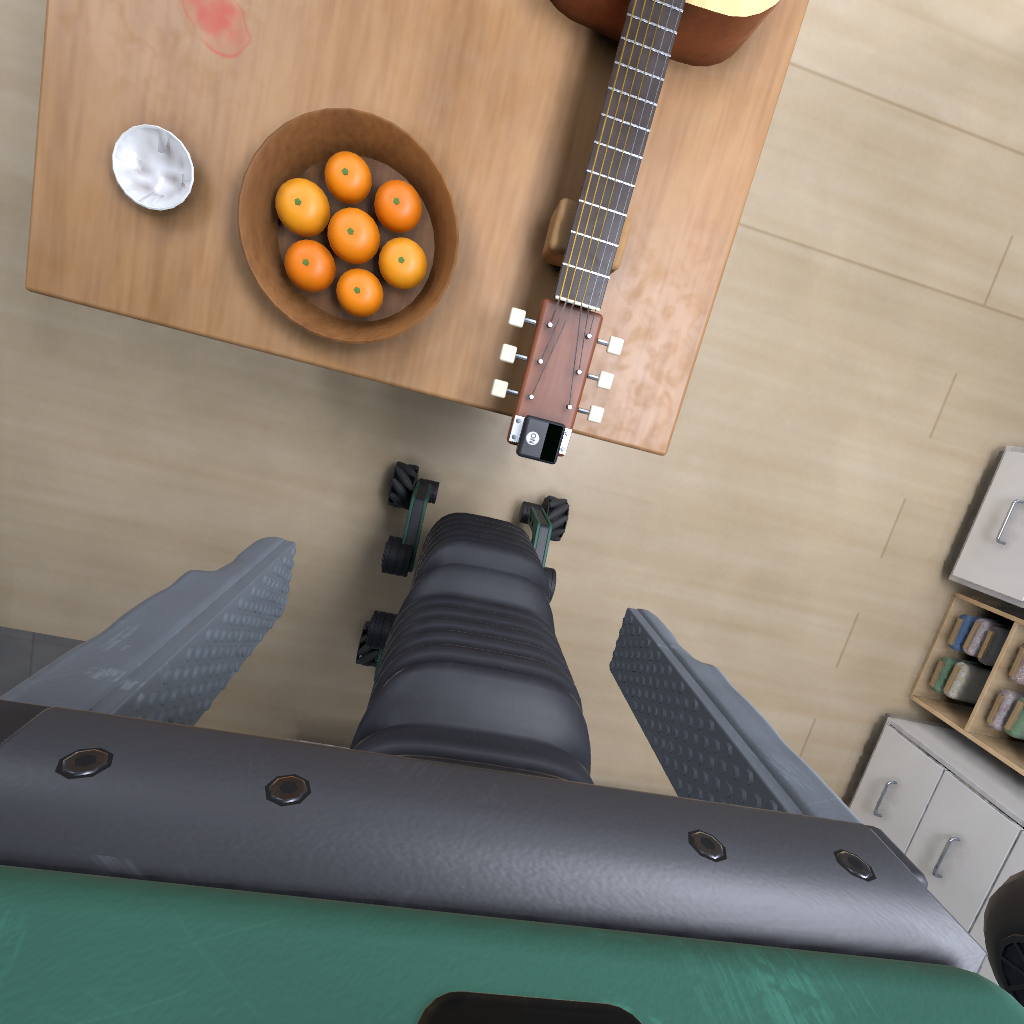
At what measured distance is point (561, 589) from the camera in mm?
1602

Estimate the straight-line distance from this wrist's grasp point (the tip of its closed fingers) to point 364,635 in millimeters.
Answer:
1377

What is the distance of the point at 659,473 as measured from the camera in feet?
5.092

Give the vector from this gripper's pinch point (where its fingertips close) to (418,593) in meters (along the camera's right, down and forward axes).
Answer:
(-0.138, 0.103, 0.721)

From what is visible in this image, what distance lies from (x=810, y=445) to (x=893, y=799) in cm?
111.2

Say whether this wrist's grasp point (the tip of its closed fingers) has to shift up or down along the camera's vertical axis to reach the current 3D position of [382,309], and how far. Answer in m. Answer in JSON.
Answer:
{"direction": "up", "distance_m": 0.290}

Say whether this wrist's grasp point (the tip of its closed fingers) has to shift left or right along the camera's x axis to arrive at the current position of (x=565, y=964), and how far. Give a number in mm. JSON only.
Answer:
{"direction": "right", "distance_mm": 22}

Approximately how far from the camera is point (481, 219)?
68.4 cm

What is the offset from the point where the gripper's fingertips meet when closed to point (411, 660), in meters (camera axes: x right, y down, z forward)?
(-0.110, 0.156, 0.508)

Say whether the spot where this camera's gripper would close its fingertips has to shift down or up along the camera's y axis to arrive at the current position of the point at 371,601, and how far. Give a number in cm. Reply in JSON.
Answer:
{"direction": "down", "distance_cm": 22.3}

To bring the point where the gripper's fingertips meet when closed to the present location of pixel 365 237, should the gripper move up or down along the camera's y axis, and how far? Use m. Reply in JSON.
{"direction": "up", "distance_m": 0.352}

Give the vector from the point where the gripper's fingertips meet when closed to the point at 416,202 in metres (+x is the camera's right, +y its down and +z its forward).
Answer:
(-0.095, -0.395, 0.455)

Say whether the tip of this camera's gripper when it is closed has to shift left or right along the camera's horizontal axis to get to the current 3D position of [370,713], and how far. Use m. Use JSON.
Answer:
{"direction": "left", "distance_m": 0.154}

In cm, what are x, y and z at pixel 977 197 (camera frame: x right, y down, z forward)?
(125.6, -84.9, 146.7)

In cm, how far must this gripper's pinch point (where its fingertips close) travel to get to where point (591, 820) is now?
11.9

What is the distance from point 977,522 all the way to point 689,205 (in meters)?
1.509

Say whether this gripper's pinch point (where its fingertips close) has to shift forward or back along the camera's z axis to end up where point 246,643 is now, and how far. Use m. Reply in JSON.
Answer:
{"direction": "back", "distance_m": 0.041}

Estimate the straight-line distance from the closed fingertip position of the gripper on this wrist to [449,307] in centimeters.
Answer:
60.3

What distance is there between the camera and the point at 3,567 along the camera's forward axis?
143.4 centimetres

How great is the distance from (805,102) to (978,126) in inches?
19.15
